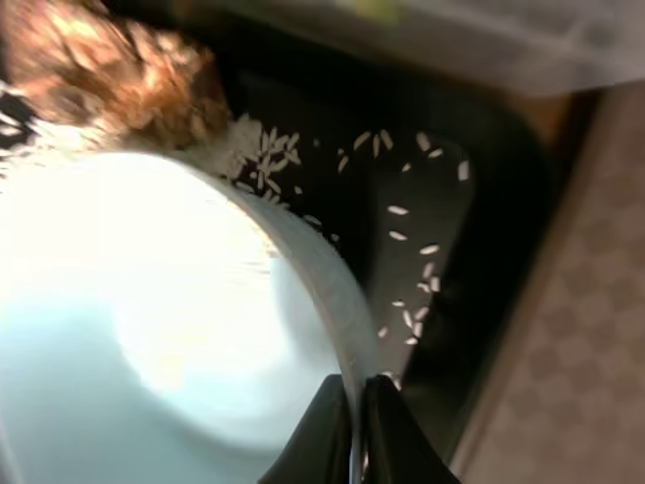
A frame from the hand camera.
Estimate the distance from the camera to the light-blue cup located at (128, 323). Use inches. No need to be exact. Tell me briefly.
Answer: I'd estimate 6 inches.
Could you check if the spot at (562, 151) is closer to the camera than 9 inches? True or false?
Answer: True
How far does the camera sit from the spot at (39, 461) (inches)? No need to be exact. Tell me briefly.
Answer: Estimated at 5 inches.
What's the depth to the spot at (202, 315) (inches)? No need to be exact. Tell me briefly.
Answer: Close to 6 inches.
The spot at (172, 27) is how far from the camera (inches)? No need to be exact. Tell me briefly.
Answer: 5 inches, roughly.
What's the z-distance of the spot at (571, 113) from the camera (inches)? No need to be exact. Tell me briefly.
Answer: It's about 6 inches away.
I need to know if the spot at (112, 307) is closer than 10 inches to the camera. True or false?
Answer: True
Quick one: depth of the spot at (75, 342) (inches)? No need to be exact. Tell me briefly.
Answer: 5 inches.
